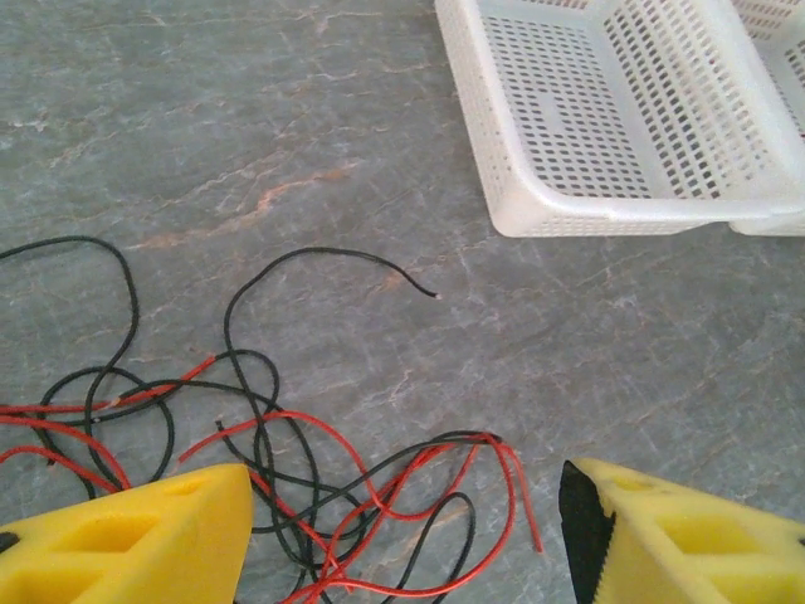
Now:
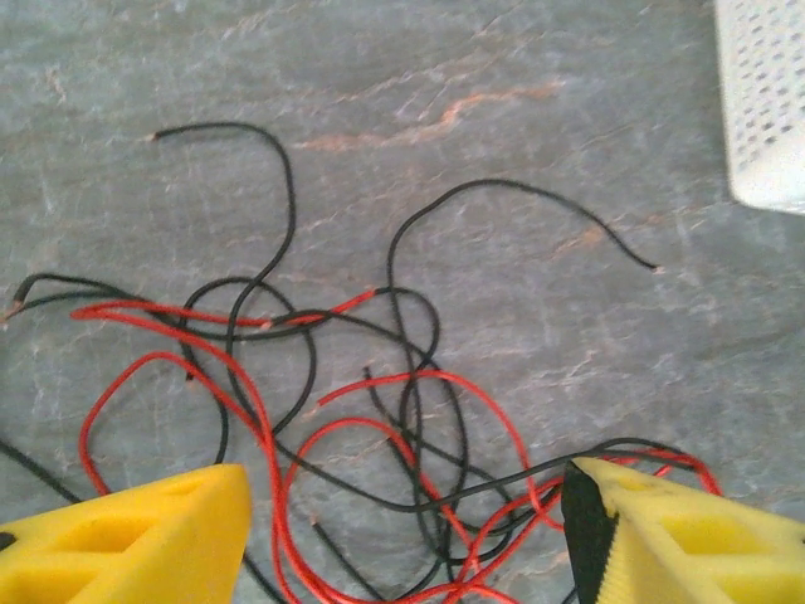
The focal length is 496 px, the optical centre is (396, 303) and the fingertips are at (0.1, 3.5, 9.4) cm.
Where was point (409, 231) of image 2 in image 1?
[240, 302]
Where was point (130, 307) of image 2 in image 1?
out of view
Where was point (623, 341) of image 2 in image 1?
[432, 357]
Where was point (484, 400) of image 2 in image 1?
[326, 428]
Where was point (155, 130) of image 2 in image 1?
out of view
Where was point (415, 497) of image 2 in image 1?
[273, 519]
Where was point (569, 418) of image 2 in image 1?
[398, 427]
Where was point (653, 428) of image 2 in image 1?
[467, 421]
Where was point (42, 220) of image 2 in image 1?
out of view
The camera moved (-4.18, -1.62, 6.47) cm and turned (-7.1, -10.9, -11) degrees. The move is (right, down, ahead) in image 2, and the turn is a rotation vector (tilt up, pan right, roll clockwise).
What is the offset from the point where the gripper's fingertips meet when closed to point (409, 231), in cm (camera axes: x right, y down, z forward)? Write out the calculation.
Match in image 1: (240, 302)
Lens distortion: small
With the camera's turn undone = (240, 302) rotated by (7.1, 10.9, 11) degrees = (346, 222)
Parallax in x = 346 − 409 = -63 px
Pixels from centre = 346 − 396 = -50 px
Depth = (focal length × move right − pixels from centre × move ahead) ÷ parallax = (496 × (-4.18) − (-50) × 6.47) ÷ (-63) = (-2073.28 − (-323.5)) ÷ (-63) = -1749.78 ÷ (-63) = 27.8 cm
Right of the camera = (x − centre x) × depth ÷ focal length = (409 − 396) × 27.8 ÷ 496 = 0.7 cm
Down from the camera = (y − centre y) × depth ÷ focal length = (231 − 303) × 27.8 ÷ 496 = -4.0 cm
Offset = (right, down, depth) − fingertips = (0.7, -4.0, 27.8) − (0.1, 3.5, 9.4) = (0.6, -7.5, 18.4) cm
Would closing now pinch that exact spot? no
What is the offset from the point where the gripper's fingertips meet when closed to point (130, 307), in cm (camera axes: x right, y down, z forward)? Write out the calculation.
Match in image 1: out of view, so can't triangulate
Depth ≈ 25.3 cm
Right of the camera = (x − centre x) × depth ÷ focal length = (130 − 396) × 25.3 ÷ 496 = -13.6 cm
Down from the camera = (y − centre y) × depth ÷ focal length = (307 − 303) × 25.3 ÷ 496 = 0.2 cm
Offset = (right, down, depth) − fingertips = (-13.6, 0.2, 25.3) − (0.1, 3.5, 9.4) = (-13.7, -3.3, 15.9) cm
Would closing now pinch that exact spot? no
